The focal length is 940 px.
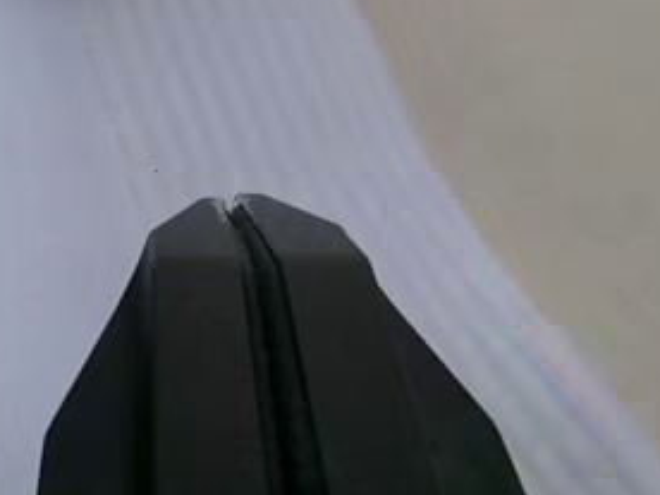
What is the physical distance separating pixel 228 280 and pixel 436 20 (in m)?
0.071

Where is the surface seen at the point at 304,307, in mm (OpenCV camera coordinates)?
(-2, 4, 72)

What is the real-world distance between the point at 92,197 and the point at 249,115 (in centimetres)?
2.3

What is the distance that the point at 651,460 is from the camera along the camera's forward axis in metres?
0.105

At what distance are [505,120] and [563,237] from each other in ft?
0.057

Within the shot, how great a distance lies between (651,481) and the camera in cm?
10.4

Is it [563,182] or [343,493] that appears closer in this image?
[343,493]

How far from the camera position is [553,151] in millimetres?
125

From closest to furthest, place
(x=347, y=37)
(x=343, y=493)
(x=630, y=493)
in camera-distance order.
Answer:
(x=343, y=493), (x=630, y=493), (x=347, y=37)

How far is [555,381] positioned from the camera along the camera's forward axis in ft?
0.356

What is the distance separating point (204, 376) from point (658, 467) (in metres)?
0.058

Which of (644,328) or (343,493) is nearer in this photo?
(343,493)

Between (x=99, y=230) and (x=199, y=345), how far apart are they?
0.049m

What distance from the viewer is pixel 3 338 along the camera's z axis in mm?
103

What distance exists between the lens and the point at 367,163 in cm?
12.0

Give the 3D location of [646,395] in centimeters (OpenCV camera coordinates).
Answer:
(3.3, 1.5, 10.9)

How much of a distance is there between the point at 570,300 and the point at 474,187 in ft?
0.056

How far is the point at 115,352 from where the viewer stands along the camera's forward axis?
0.238ft

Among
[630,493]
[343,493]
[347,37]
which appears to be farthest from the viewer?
[347,37]

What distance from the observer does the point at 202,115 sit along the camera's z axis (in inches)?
4.79

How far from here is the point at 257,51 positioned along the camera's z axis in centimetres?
12.6

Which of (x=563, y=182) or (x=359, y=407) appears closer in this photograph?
(x=359, y=407)

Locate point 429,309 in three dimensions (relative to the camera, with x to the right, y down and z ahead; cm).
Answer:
(1.1, 0.7, 11.2)
